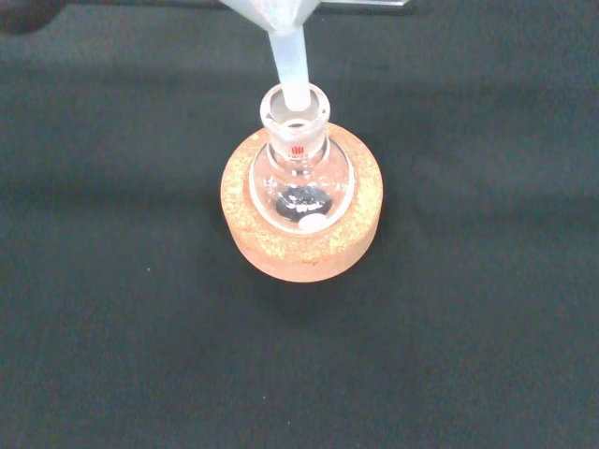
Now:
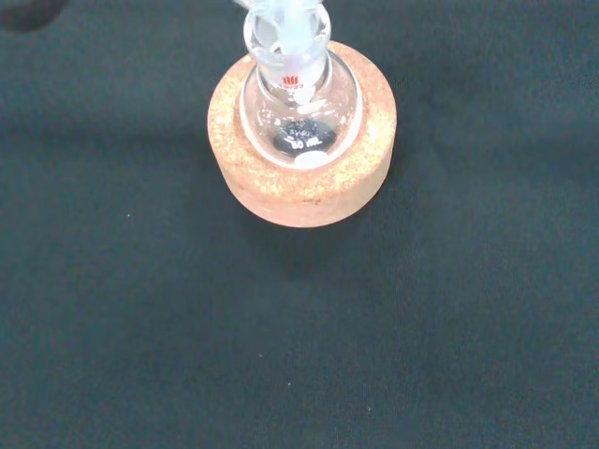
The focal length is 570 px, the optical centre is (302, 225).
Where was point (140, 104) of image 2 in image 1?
[159, 169]
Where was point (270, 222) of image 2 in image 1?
[274, 277]
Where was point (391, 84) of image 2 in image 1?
[378, 161]
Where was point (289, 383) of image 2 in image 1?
[288, 422]
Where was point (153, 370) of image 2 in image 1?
[169, 410]
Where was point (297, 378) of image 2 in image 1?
[295, 417]
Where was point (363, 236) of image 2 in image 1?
[354, 291]
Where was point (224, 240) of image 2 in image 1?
[232, 293]
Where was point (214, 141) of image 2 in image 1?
[227, 209]
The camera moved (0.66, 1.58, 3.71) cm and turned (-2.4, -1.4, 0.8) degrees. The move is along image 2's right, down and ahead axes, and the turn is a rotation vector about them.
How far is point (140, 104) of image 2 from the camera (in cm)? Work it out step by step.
Match in image 1: (159, 169)
Lens distortion: small
Corrected for the turn = (159, 169) rotated by (2.4, 1.4, -0.8) degrees = (172, 147)
Parallax in y = 147 - 104 = 43 px
Pixels from centre = 147 - 225 = -78 px
Depth = (focal length * move down - pixels from centre * move ahead) / parallax = (570 * 1.58 - (-78) * 3.71) / 43 = (900.6 - (-289.38)) / 43 = 1189.98 / 43 = 27.7 cm
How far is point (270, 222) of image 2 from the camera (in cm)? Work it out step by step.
Match in image 1: (274, 277)
Lens distortion: small
Corrected for the turn = (274, 277) rotated by (2.4, 1.4, -0.8) degrees = (289, 253)
Parallax in y = 253 - 222 = 31 px
Pixels from centre = 253 - 225 = 28 px
Depth = (focal length * move down - pixels from centre * move ahead) / parallax = (570 * 1.58 - 28 * 3.71) / 31 = (900.6 - 103.88) / 31 = 796.72 / 31 = 25.7 cm
